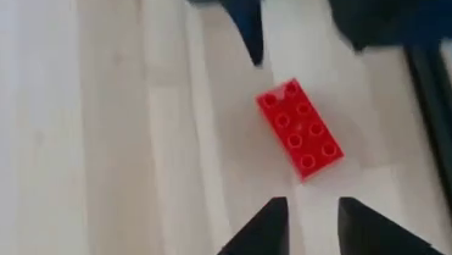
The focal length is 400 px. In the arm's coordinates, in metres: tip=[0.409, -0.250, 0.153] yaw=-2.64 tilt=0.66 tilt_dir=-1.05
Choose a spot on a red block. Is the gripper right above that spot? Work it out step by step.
Red block: pixel (308, 142)
Going straight down, the gripper lands at: (297, 253)
Error right in the picture ≈ 0.007 m
Error up in the picture ≈ 0.074 m
Picture right, in the arm's axes = (cos(yaw), sin(yaw)) = (cos(-2.64), sin(-2.64)) = (-0.877, -0.481)
Picture up, in the arm's axes = (-sin(yaw), cos(yaw)) = (0.481, -0.877)
Move = error right × picture right + error up × picture up = 0.007 × (-0.877, -0.481) + 0.074 × (0.481, -0.877) = (0.029, -0.068) m
Target = tip + move = (0.409, -0.250) + (0.029, -0.068) = (0.438, -0.318) m
Length of the move = √(0.029² + (-0.068)²) = 0.074 m
Lined up (within 0.02 m)? 0.074 ≥ 0.02, so no
